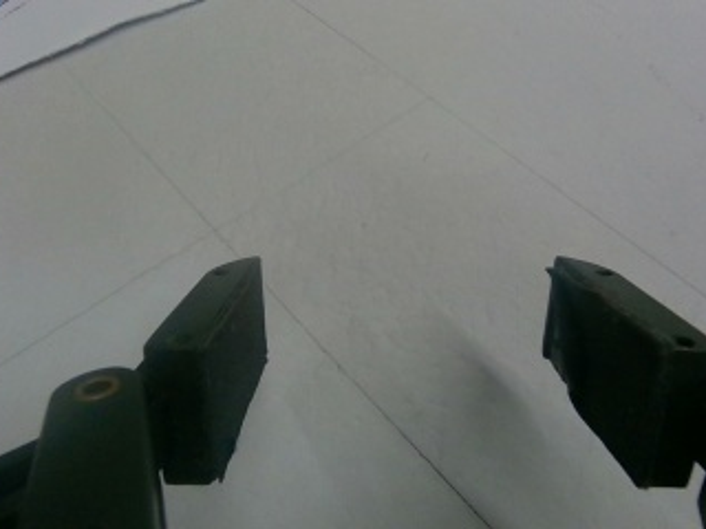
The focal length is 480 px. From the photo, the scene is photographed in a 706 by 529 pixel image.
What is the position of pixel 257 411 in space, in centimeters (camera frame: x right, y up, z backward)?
(-2.3, -3.5, -11.4)

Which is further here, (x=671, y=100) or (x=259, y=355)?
(x=671, y=100)

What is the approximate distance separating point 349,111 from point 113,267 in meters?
0.093

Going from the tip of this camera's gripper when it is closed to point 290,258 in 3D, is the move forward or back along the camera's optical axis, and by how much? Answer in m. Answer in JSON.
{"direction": "forward", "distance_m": 0.024}

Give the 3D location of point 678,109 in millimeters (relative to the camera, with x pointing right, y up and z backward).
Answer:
(126, 60, -182)

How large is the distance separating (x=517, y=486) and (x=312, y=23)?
181 mm

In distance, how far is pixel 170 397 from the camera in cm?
6.8

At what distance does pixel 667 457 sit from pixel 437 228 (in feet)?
0.291

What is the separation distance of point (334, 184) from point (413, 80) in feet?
0.197

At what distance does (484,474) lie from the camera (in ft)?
0.359

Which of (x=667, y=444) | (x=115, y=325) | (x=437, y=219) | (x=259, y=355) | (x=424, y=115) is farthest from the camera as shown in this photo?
(x=424, y=115)

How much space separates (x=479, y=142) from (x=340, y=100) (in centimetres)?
5.2

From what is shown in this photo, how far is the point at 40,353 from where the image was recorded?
11.8cm

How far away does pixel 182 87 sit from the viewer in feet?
0.559

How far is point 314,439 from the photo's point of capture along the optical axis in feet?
0.365

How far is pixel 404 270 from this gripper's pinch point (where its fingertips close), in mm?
25

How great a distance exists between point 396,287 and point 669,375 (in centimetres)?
7.6

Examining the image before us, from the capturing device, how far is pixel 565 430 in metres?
0.115

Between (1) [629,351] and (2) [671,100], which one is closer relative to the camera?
(1) [629,351]

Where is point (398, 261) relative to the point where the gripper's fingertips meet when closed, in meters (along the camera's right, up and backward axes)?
(0.002, 0.007, -0.026)

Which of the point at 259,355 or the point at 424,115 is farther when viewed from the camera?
the point at 424,115

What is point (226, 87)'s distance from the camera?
0.172 meters

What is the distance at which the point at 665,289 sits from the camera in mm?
138

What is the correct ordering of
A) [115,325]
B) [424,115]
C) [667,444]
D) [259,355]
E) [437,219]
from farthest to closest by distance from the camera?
1. [424,115]
2. [437,219]
3. [115,325]
4. [259,355]
5. [667,444]

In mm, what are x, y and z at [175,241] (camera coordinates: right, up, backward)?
(-50, 7, -137)

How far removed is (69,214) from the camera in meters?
0.140

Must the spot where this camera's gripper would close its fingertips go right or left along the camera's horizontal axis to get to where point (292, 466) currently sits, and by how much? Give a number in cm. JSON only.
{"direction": "left", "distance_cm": 2.5}
